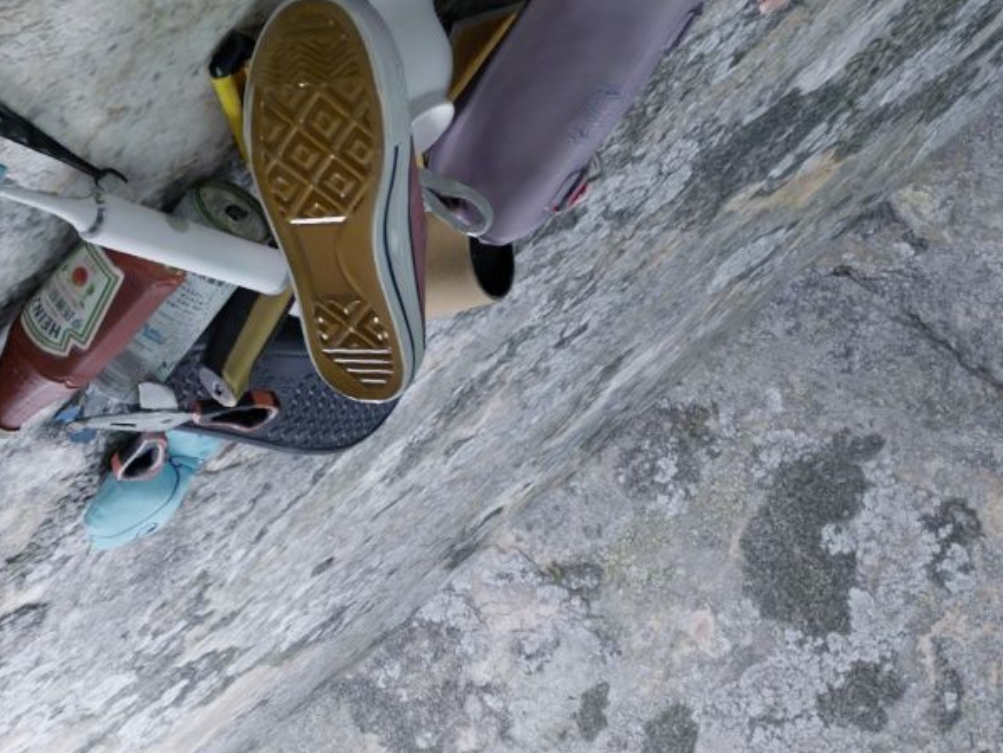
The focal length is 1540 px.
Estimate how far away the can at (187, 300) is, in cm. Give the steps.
Edge pixels: (244, 190), (103, 397)
Actual size across the view ≈ 15.1 cm
Size in the image = √((244 - 103)² + (397 - 190)²) = 250 px
Depth = focal length · actual size / size in the image = 1540 · 15.1 / 250 = 93.0 cm
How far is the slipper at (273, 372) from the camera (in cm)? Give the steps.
Edge pixels: (181, 400), (397, 400)
Actual size across the view ≈ 15.8 cm
Size in the image = 397 - 181 = 216 px
Depth = focal length · actual size / size in the image = 1540 · 15.8 / 216 = 112.6 cm
